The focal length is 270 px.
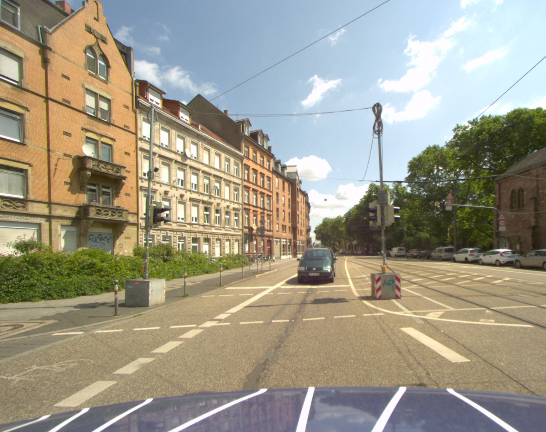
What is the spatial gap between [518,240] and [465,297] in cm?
2748

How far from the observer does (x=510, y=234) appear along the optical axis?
2725 centimetres

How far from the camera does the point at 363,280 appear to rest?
1296 centimetres

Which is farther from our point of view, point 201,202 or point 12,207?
point 201,202

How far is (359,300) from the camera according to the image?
26.2ft

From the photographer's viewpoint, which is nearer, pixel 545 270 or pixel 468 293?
pixel 468 293

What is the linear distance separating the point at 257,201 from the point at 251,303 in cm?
3431

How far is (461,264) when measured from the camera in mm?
22822

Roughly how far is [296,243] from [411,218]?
24.3 m

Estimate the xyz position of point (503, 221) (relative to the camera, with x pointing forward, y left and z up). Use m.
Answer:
(23.35, -22.36, -0.33)

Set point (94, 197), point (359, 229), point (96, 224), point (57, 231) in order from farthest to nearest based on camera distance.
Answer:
point (359, 229) → point (94, 197) → point (96, 224) → point (57, 231)

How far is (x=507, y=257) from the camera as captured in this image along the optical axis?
2013 centimetres

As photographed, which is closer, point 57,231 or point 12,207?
point 12,207

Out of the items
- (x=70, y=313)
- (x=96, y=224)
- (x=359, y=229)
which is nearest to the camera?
(x=70, y=313)

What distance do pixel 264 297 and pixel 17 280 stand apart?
25.4 feet

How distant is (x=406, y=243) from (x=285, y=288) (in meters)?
57.1

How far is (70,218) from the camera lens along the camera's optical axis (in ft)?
69.0

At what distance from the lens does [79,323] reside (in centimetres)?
698

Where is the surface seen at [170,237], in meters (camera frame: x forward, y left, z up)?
(28.34, 9.75, -2.21)

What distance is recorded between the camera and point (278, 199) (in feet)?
163

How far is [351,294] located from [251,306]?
357cm

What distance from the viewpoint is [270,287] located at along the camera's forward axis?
1223 cm

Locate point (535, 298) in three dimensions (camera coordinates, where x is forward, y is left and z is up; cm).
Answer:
(692, -802, -245)
